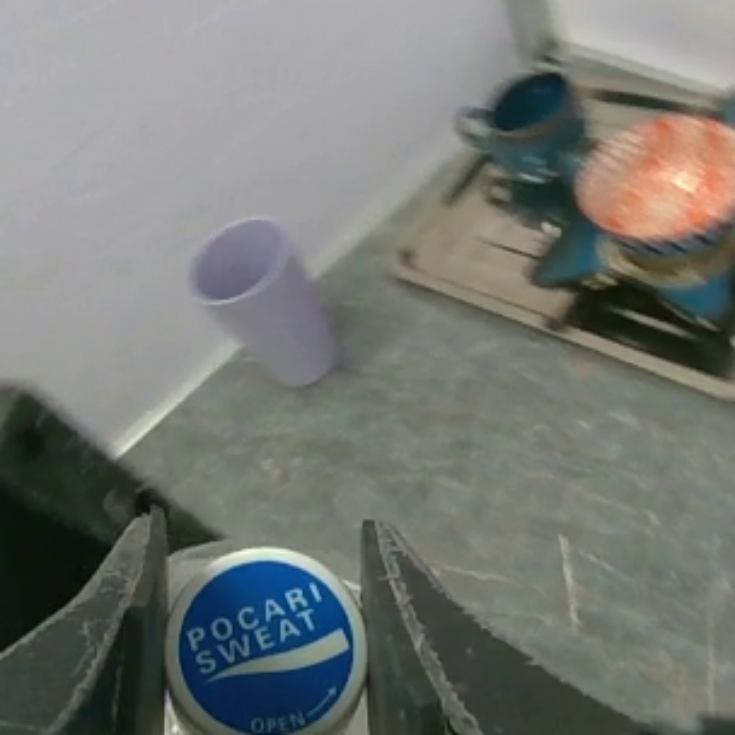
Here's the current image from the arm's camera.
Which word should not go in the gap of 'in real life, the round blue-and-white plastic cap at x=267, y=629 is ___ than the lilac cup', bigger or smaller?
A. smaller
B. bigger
B
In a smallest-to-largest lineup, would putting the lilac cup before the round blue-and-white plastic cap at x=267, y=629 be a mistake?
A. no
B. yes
B
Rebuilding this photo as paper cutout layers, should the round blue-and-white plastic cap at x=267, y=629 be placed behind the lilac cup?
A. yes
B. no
B
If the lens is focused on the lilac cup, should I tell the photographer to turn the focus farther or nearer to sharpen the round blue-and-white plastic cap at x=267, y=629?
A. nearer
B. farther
A
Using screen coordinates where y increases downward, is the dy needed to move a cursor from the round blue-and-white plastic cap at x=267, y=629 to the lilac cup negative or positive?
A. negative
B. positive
A
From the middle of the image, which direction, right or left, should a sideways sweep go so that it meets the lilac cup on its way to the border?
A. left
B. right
A
